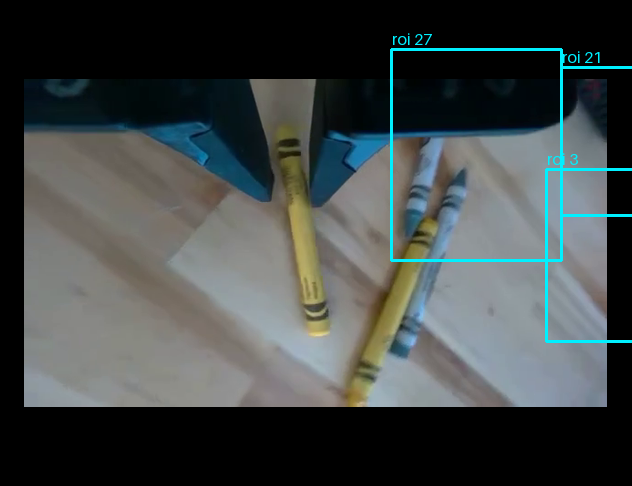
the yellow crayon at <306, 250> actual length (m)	0.08
